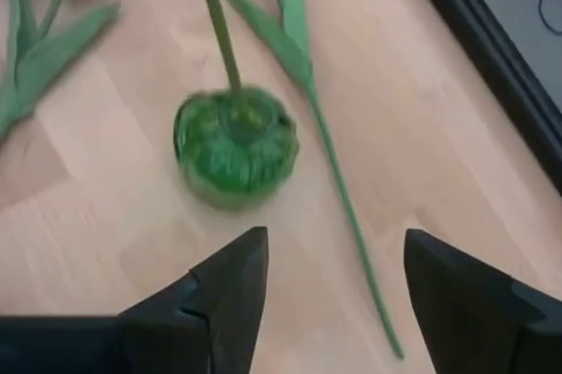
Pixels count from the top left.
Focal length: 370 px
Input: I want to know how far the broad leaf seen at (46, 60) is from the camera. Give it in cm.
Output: 21.3
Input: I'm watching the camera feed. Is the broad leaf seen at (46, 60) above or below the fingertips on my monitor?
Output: Above.
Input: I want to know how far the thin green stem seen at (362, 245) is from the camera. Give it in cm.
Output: 24.1
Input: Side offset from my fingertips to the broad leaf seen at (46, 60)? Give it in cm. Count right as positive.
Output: -15.9
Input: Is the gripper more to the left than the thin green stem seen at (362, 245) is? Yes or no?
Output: Yes.
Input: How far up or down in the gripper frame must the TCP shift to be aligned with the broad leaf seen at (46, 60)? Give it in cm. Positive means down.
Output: -4.4
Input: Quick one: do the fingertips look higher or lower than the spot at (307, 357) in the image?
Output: Higher.
